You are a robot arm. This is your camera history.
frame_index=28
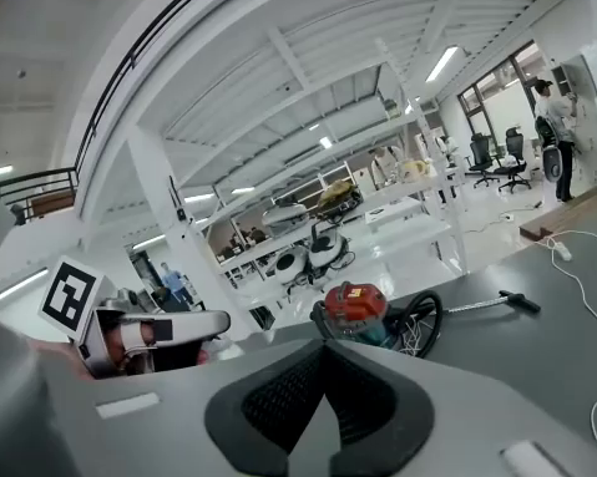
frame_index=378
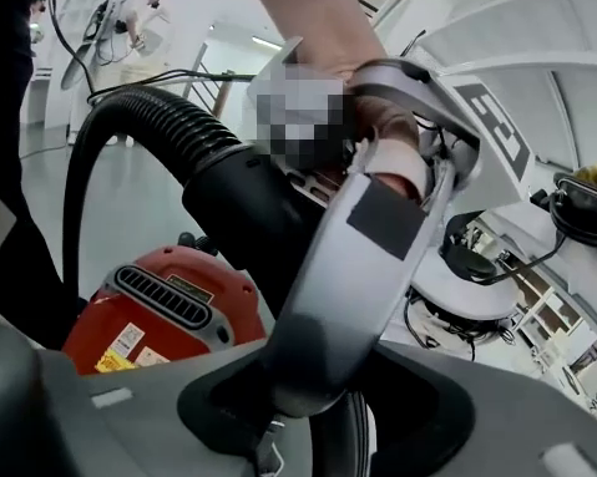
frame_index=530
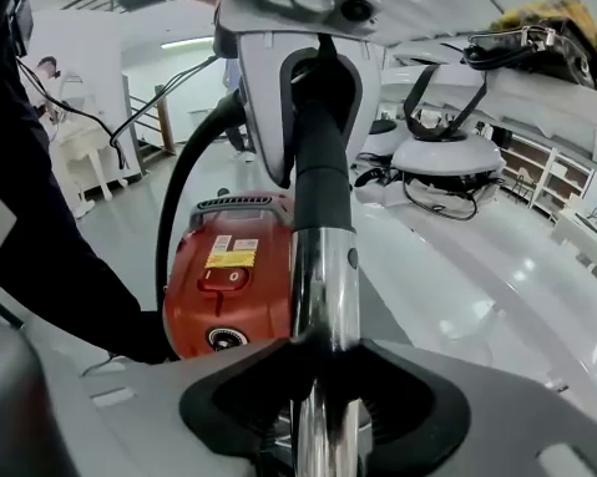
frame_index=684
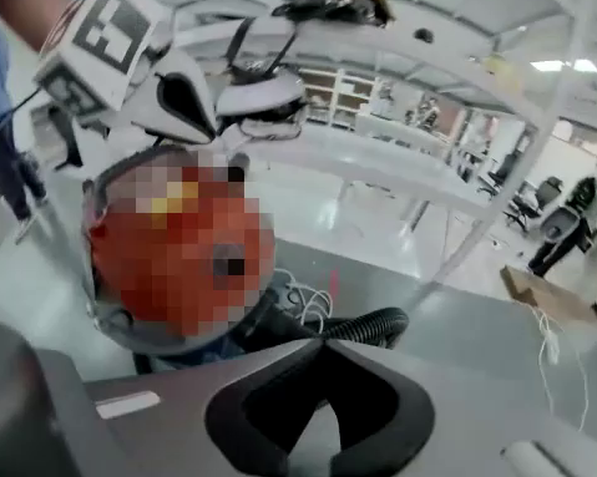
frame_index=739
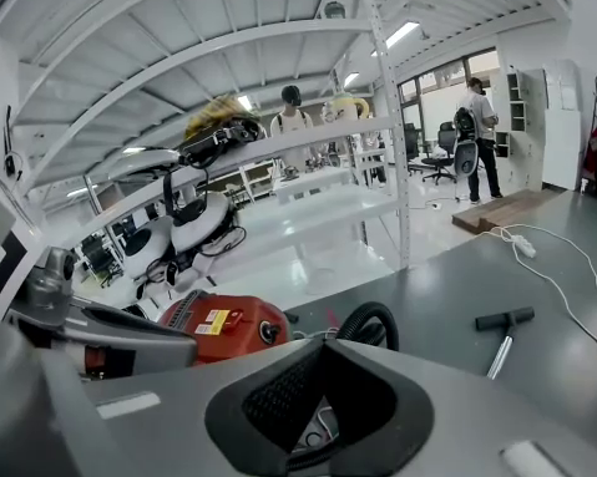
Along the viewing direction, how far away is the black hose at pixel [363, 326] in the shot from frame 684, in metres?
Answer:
0.21 meters.
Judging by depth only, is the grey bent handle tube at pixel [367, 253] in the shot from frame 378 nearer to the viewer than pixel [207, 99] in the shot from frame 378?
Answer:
Yes.
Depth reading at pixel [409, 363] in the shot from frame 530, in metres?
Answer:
0.06 meters.
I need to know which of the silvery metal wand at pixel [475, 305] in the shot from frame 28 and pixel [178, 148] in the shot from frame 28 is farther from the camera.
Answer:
Pixel [178, 148] in the shot from frame 28.
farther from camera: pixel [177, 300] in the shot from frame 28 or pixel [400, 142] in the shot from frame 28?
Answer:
Pixel [177, 300] in the shot from frame 28.
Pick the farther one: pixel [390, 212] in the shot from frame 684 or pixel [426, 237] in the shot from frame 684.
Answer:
Pixel [390, 212] in the shot from frame 684.
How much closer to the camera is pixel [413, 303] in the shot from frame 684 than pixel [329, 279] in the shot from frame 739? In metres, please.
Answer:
0.57 meters.
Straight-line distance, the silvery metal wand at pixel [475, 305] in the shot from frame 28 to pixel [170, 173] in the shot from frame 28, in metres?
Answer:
2.57 meters.
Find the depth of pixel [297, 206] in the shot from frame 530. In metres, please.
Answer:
0.11 meters.
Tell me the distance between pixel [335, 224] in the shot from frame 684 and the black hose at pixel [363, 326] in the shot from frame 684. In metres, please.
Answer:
0.88 meters.
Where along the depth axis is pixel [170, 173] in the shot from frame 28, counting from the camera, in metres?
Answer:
1.61 meters.
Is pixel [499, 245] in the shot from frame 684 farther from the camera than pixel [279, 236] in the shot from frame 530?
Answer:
Yes.
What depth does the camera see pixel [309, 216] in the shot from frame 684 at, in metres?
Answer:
1.10 meters.
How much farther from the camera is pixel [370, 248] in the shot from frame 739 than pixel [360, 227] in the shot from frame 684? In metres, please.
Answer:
0.27 meters.
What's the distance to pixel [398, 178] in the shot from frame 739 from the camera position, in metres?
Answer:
0.75 meters.
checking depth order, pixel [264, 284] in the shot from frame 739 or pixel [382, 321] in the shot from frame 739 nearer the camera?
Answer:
Pixel [382, 321] in the shot from frame 739.
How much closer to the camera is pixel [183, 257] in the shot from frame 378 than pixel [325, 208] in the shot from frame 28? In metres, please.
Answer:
0.99 meters.
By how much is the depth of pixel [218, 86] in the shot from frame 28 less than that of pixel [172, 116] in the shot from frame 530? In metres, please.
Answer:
1.17 meters.
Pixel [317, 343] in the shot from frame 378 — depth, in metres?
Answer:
0.06 meters.
